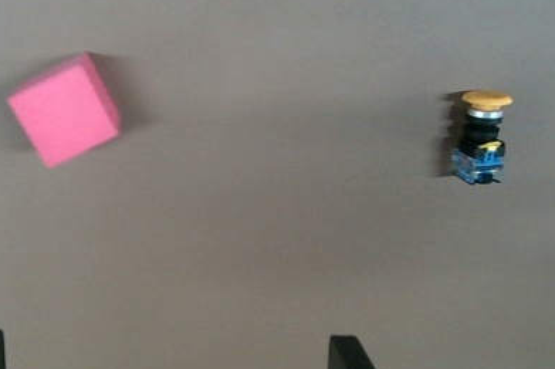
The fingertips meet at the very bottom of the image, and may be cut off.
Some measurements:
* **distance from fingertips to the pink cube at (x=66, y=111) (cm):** 27.0
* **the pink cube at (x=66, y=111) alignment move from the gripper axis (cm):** 8.9 to the left / 7.4 up
